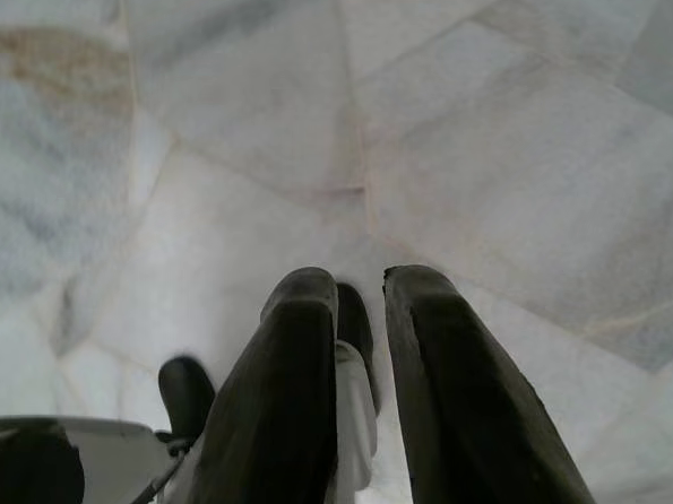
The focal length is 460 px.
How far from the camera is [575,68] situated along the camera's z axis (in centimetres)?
62.3

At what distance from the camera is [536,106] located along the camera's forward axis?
626mm

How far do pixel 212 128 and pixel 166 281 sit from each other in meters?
0.228

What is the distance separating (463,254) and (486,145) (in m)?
0.156

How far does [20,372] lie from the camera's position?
2.226 feet

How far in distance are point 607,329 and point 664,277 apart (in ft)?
0.342

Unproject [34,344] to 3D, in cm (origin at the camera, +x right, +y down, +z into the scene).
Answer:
(-44.1, 13.5, 67.5)

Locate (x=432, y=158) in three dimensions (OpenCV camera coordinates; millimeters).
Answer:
(133, -129, 633)

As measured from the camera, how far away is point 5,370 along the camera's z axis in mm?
680

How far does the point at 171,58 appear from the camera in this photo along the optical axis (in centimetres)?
65.4

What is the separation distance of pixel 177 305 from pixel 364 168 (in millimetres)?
329

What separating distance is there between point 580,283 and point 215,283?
1.666 ft

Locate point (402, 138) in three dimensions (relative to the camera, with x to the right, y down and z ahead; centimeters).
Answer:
(9.1, -15.8, 63.4)

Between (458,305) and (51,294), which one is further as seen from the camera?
(51,294)

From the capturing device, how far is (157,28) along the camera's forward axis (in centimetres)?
65.5

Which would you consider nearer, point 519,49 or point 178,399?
point 178,399

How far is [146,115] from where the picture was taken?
2.156 ft

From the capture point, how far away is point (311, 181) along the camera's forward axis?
2.105ft

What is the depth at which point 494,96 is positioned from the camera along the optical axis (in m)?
0.629

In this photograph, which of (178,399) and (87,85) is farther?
(87,85)

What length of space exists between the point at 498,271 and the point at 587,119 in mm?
246

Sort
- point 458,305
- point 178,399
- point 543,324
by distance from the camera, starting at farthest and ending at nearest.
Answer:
point 543,324
point 178,399
point 458,305

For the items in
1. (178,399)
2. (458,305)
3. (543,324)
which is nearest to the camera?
(458,305)
